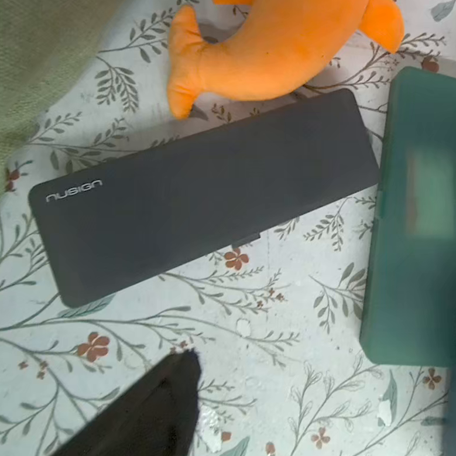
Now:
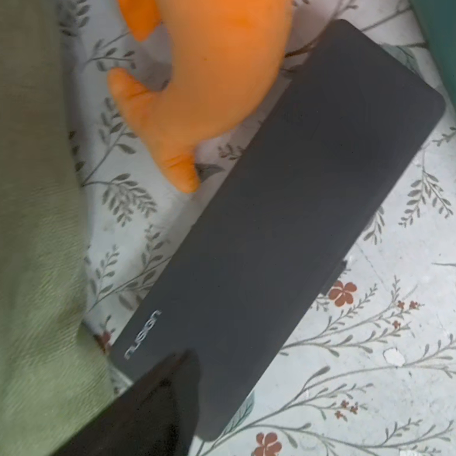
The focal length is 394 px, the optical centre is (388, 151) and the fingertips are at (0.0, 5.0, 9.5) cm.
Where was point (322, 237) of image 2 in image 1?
[255, 211]
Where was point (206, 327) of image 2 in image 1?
[123, 221]
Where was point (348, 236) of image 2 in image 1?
[273, 220]
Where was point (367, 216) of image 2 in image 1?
[289, 216]
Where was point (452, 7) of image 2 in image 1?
[410, 130]
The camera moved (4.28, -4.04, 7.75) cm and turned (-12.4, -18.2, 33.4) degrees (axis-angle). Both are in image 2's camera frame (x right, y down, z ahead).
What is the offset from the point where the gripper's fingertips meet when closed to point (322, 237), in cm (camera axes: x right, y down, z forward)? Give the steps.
Match in image 1: (255, 211)
Lens distortion: small
With the camera's turn undone = (255, 211) rotated by (12.4, 18.2, -33.4) degrees = (407, 153)
Disparity in x = 407 − 322 = 85 px
Pixels from centre = 407 − 388 = 19 px
Depth = (focal length × move right − pixels from centre × move ahead) / disparity = (394 × 4.28 − 19 × 7.75) / 85 = (1686.32 − 147.25) / 85 = 1539.07 / 85 = 18.1 cm
Right of the camera ≈ -3.0 cm
Down from the camera ≈ 3.7 cm
Offset = (right, down, depth) − fingertips = (-3.0, 3.7, 18.1) − (0.0, 5.0, 9.5) = (-3.0, -1.3, 8.6) cm
Between the fingers? no
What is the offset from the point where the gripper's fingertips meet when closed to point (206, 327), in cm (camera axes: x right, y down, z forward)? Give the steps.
Match in image 1: (123, 221)
Lens distortion: small
With the camera's turn undone = (123, 221) rotated by (12.4, 18.2, -33.4) degrees = (323, 216)
Disparity in x = 323 − 206 = 117 px
Pixels from centre = 323 − 388 = -65 px
Depth = (focal length × move right − pixels from centre × move ahead) / disparity = (394 × 4.28 − (-65) × 7.75) / 117 = (1686.32 − (-503.75)) / 117 = 2190.07 / 117 = 18.7 cm
Right of the camera ≈ -8.6 cm
Down from the camera ≈ 7.8 cm
Offset = (right, down, depth) − fingertips = (-8.6, 7.8, 18.7) − (0.0, 5.0, 9.5) = (-8.6, 2.8, 9.2) cm
Between the fingers? no
